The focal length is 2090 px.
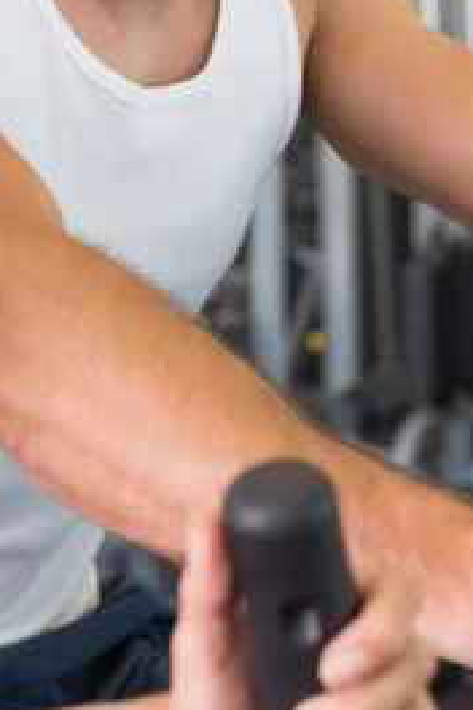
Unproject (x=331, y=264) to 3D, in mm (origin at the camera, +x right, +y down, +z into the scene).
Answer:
(253, -239, 5561)

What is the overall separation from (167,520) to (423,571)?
132 millimetres

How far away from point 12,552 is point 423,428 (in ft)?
13.6

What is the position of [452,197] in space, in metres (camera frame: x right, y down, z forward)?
(0.16, -0.11, 1.50)

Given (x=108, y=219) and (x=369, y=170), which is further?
(x=369, y=170)

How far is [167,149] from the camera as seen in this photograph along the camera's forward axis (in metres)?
1.32

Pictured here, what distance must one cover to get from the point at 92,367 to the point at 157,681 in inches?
18.4

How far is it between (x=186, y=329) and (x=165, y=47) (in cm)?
44

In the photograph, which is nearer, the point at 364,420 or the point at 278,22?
the point at 278,22

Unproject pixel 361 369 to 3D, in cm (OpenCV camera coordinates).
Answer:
(34, 4, 563)

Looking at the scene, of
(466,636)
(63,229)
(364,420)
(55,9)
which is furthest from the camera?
(364,420)

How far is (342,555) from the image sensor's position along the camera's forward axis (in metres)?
0.57

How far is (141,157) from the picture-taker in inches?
51.4

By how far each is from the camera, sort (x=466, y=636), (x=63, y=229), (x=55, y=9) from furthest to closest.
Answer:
(x=55, y=9) → (x=63, y=229) → (x=466, y=636)

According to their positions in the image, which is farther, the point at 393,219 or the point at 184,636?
the point at 393,219

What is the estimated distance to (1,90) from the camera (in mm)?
1232

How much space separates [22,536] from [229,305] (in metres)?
5.06

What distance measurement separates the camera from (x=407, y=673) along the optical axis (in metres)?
0.62

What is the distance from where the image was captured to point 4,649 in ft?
4.21

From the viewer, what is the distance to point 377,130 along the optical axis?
1506mm

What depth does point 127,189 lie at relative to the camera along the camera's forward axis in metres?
1.31

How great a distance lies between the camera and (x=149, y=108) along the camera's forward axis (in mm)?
1306

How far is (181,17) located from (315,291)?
471 cm
